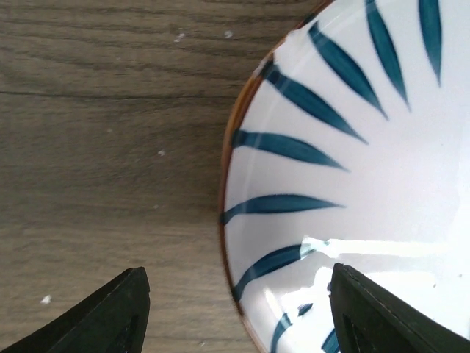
The bowl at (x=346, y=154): lateral and vertical shift needed to align the TCP? 0.045m to the right, then 0.031m up
Still short of the bowl after the jaws advance 0.023m straight ahead? yes
